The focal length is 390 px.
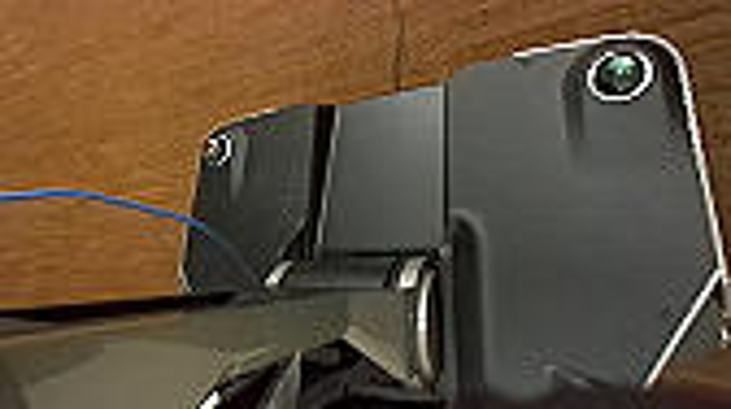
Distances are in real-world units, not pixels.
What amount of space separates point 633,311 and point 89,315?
40.9 cm

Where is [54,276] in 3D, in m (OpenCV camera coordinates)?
(-0.884, 0.206, 1.120)

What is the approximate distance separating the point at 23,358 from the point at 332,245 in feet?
1.277

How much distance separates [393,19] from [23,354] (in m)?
0.820

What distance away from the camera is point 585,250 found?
1.248 feet

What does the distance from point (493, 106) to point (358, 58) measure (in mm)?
456

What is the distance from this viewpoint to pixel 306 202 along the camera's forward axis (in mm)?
527

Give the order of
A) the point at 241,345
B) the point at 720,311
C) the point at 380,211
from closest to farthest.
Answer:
the point at 241,345 → the point at 720,311 → the point at 380,211

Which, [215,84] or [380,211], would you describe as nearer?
[380,211]

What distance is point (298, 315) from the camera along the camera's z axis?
0.239 m

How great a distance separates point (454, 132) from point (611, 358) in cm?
27.4

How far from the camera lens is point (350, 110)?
1.907 ft

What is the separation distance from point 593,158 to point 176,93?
3.329 feet

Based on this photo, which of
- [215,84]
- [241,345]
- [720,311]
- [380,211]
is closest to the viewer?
[241,345]

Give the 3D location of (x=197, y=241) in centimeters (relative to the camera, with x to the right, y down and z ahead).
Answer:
(-25.7, 5.7, 60.7)

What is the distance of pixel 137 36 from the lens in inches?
46.66

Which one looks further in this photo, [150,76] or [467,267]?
[150,76]

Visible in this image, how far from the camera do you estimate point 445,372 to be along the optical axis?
377 mm

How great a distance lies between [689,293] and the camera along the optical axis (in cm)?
33.5

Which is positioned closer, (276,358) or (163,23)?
(276,358)

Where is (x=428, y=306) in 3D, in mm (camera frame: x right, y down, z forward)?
(57, 92, 353)

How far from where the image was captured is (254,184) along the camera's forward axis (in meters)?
0.576

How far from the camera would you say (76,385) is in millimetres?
145
